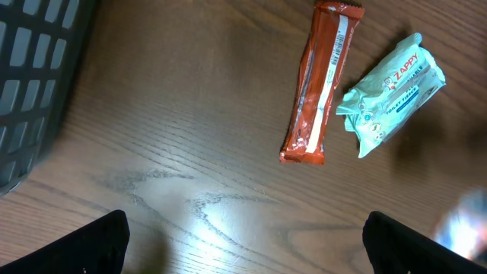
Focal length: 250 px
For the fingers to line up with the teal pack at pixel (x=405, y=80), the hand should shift seven inches to the right.
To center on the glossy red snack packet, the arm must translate right.
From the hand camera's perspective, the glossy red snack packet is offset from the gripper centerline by three inches up.
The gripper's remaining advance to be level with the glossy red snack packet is eight inches.
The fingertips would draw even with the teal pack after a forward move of seven inches.
